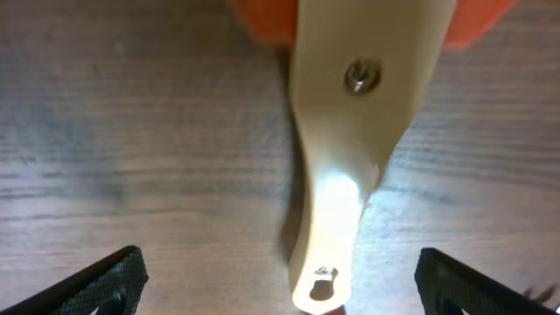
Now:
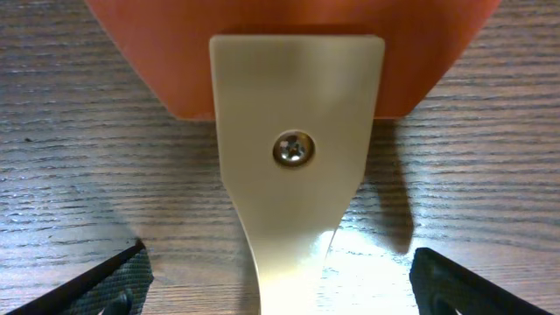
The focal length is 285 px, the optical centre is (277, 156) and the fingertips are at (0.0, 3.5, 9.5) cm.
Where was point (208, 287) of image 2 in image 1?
[253, 219]
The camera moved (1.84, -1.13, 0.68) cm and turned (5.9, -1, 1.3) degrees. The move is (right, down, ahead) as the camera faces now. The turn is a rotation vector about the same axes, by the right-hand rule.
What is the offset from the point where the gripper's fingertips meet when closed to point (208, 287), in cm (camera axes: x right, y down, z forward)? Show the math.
Same point in image 1: (253, 219)
Lens distortion: small
Corrected for the turn = (253, 219) rotated by (-5.9, 1, -1.3) degrees = (259, 251)
Parallax in x = 259 − 208 = 51 px
Pixels from centre = 259 − 277 = -18 px
Depth = (focal length × move right − pixels from centre × move ahead) / parallax = (285 × 1.84 − (-18) × 0.68) / 51 = (524.4 − (-12.24)) / 51 = 536.64 / 51 = 10.5 cm
Right of the camera = (x − centre x) × depth / focal length = (208 − 277) × 10.5 / 285 = -2.5 cm
Down from the camera = (y − centre y) × depth / focal length = (287 − 156) × 10.5 / 285 = 4.8 cm
Offset = (right, down, depth) − fingertips = (-2.5, 4.8, 10.5) − (0.0, 3.5, 9.5) = (-2.5, 1.3, 1.0) cm
Between the fingers? maybe
